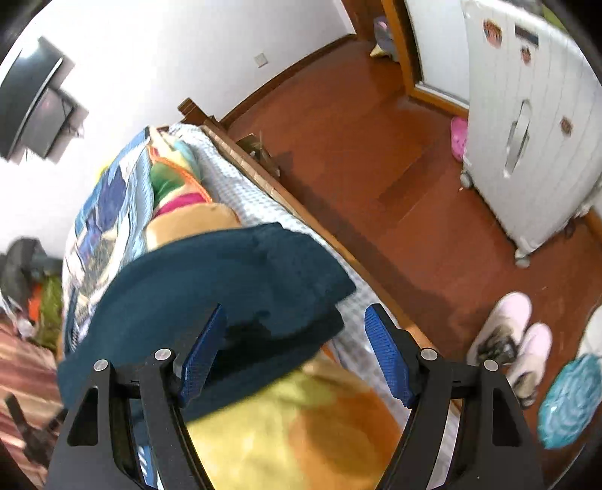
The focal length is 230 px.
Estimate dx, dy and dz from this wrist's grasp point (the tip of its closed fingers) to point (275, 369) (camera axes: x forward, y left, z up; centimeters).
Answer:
(1.6, 1.4, -4.5)

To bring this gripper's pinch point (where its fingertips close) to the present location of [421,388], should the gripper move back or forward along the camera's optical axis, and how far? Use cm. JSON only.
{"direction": "back", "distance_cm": 7.2}

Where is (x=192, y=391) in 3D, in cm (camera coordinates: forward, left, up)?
(6.5, 3.5, -4.9)

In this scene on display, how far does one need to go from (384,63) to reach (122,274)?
5.451ft

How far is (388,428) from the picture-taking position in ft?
0.347

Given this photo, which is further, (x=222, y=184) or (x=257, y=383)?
(x=222, y=184)

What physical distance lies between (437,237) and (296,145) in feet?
2.457

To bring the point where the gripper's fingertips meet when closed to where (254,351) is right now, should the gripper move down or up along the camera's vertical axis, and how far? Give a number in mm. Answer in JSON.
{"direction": "down", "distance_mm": 34}

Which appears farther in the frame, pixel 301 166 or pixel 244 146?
pixel 301 166

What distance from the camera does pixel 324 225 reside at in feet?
2.641

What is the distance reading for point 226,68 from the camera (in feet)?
3.804

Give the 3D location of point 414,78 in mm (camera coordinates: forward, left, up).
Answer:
(725, -534, 760)

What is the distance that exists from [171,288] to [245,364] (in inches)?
3.41

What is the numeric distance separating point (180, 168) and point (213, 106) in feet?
4.391

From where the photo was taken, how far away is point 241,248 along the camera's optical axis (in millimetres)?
198

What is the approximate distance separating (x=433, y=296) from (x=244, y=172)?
599 mm

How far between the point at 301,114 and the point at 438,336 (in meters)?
1.197

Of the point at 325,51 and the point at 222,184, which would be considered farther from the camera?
the point at 325,51

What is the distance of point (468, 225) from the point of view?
22.85 inches

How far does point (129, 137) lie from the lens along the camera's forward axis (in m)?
1.087

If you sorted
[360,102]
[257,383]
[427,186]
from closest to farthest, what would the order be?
1. [257,383]
2. [427,186]
3. [360,102]

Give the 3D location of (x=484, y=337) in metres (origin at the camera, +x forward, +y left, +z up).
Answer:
(0.435, -0.507, -0.236)

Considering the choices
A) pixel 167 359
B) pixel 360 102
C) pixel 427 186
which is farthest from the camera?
pixel 360 102

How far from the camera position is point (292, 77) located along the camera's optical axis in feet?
4.521

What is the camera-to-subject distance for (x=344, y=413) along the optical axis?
11.5 centimetres

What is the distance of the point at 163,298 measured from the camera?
0.539ft

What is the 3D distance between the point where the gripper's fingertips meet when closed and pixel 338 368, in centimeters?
7.2
